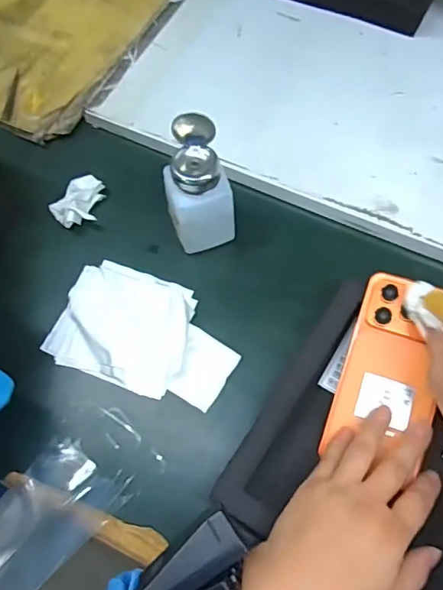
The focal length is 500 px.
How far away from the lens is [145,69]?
535 mm

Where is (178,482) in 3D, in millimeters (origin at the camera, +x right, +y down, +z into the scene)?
(-35, 152, 403)

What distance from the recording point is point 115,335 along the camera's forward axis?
436mm

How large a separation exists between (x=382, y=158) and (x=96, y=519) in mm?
411

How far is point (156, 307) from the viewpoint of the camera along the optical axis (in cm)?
45.1

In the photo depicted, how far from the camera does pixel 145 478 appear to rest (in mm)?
399

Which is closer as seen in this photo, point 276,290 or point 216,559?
point 216,559

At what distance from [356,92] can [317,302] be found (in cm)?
23.4

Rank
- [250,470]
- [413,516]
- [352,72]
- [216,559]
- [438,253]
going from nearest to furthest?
[216,559] < [413,516] < [250,470] < [438,253] < [352,72]

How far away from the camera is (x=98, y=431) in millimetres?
413

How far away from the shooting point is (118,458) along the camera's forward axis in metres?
0.403

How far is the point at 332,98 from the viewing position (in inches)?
20.48

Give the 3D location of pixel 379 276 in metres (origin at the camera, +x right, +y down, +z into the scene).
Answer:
(0.129, -0.015, 0.414)

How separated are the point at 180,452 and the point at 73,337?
0.452ft

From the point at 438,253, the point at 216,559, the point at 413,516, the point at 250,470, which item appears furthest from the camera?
the point at 438,253

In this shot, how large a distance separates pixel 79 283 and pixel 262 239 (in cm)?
17.3

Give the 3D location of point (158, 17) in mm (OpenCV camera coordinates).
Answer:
(-70, -307, 565)

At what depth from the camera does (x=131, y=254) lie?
1.579ft

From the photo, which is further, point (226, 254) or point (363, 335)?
point (226, 254)

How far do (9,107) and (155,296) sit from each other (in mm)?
258

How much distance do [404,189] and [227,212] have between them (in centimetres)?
17.4

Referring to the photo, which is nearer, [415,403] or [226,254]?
[415,403]

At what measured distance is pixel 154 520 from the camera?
0.390m
